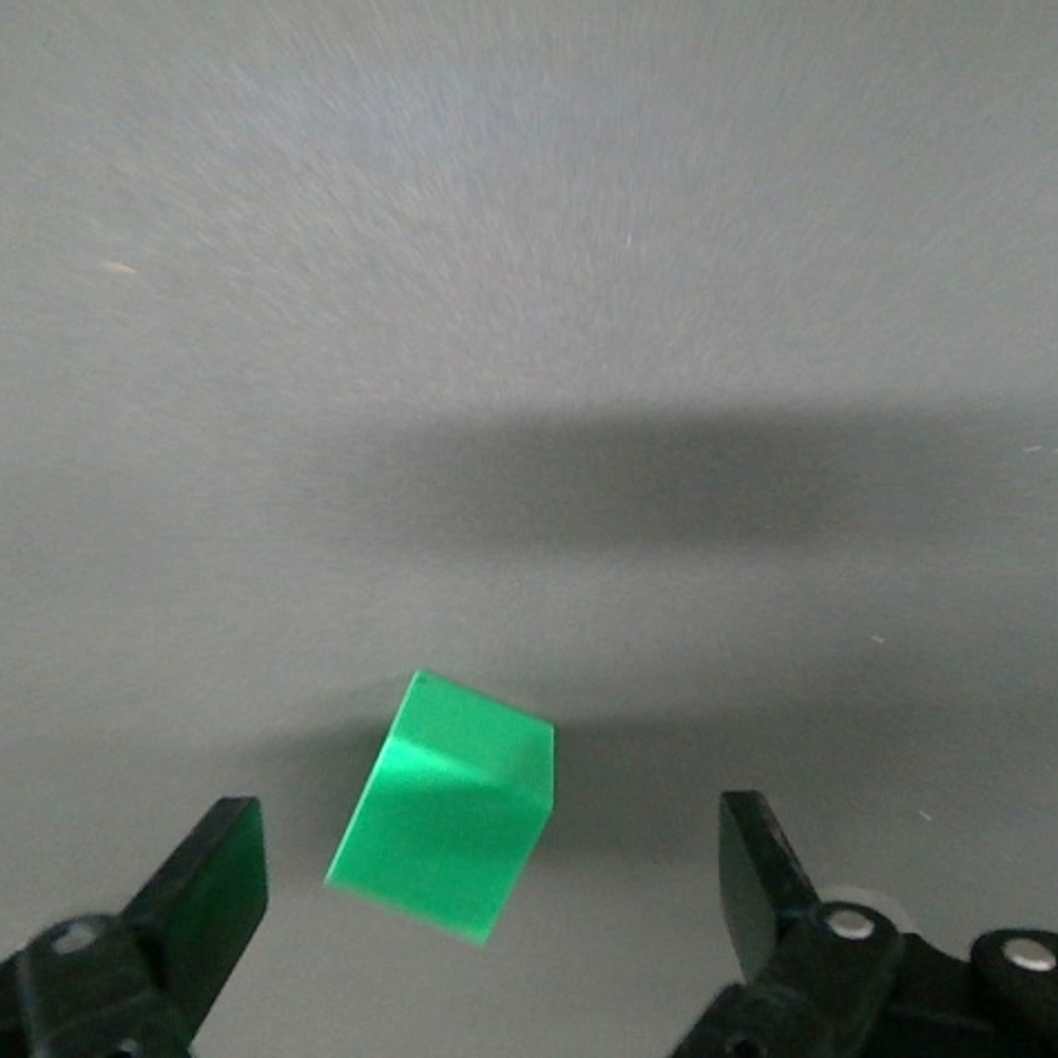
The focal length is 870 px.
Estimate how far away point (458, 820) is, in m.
0.168
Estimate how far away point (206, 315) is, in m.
0.178
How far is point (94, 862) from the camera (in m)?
0.205
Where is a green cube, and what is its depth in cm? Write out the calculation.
Position in the image: (440, 806)
Edges: (408, 914), (499, 703)
Apparent span = sqrt((499 - 408)^2 + (914 - 703)^2) = 230 px
Real span: about 4.6 cm
Distance from the camera = focal length * real span / apparent span = 870 * 4.6 / 230 = 17.4 cm
